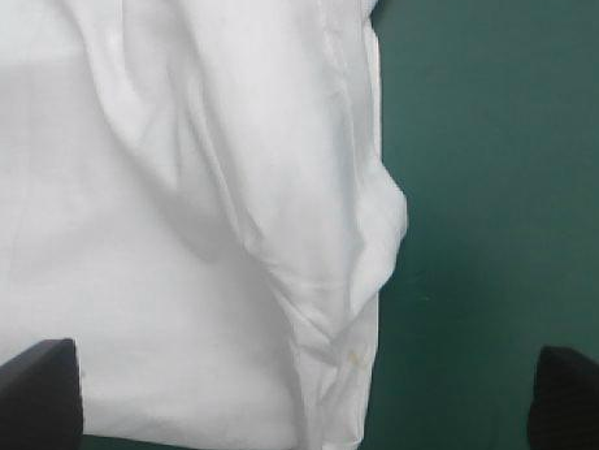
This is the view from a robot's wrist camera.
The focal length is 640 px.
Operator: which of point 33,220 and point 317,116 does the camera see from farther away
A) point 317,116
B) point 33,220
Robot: B
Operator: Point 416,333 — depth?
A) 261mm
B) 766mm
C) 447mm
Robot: A
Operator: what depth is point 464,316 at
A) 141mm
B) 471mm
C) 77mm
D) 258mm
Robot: D
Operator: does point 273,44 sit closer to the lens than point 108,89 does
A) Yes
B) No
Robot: A
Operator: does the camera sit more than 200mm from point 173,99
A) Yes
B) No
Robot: A
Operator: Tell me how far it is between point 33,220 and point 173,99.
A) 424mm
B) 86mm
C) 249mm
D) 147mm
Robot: B
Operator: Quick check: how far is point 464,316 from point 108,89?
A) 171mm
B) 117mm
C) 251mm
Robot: A
